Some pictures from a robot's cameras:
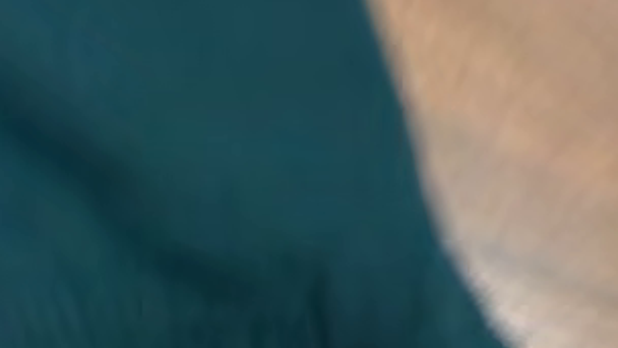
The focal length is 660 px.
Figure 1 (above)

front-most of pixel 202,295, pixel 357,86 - pixel 202,295
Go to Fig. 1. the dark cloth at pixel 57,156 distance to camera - 18.4 cm
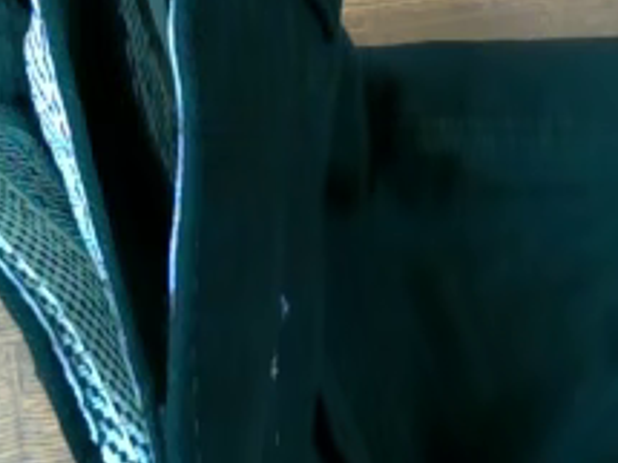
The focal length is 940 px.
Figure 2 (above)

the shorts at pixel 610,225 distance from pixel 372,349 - 10.4 cm
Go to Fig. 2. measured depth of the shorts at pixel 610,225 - 36.0 cm
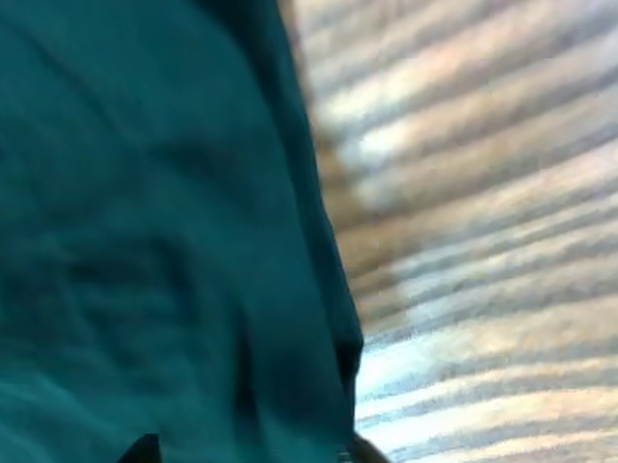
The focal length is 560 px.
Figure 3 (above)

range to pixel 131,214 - 10.3 cm
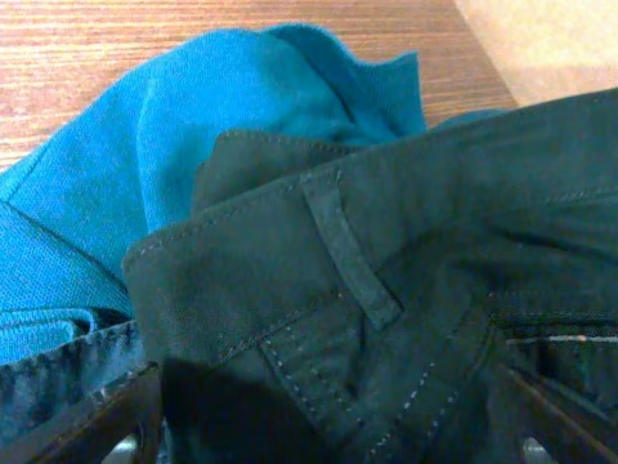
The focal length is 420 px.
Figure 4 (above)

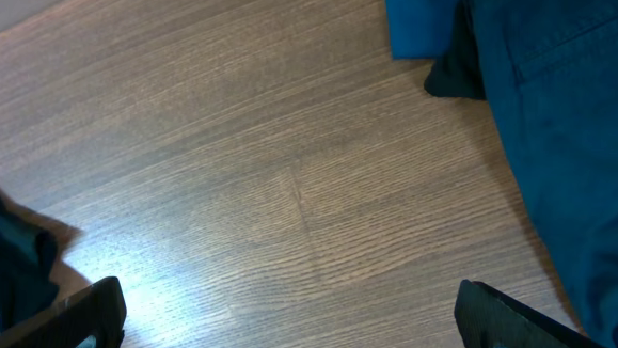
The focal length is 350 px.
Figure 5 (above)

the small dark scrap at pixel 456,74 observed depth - 24.9 cm
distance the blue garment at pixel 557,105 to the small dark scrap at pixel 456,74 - 6.6 cm
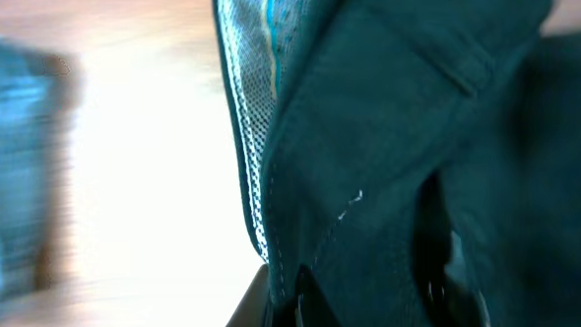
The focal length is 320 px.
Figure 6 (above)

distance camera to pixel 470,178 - 23.8 cm
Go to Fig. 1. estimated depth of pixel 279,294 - 20.7 cm
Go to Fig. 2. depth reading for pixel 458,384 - 34.1 cm
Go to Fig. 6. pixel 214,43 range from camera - 27.8 cm
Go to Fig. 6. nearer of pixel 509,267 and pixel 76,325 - pixel 509,267
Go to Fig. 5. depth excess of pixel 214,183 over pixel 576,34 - 6.6 cm
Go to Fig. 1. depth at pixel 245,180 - 20.7 cm
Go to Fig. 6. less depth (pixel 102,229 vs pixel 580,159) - pixel 580,159
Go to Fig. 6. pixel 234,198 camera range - 26.9 cm
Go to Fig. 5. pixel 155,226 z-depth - 29.1 cm
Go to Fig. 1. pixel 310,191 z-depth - 21.8 cm
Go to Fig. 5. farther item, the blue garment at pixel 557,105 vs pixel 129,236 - pixel 129,236
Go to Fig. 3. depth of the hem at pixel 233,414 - 13.3 cm
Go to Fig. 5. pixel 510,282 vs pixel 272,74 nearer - pixel 510,282
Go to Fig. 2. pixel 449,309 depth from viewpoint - 34.5 cm
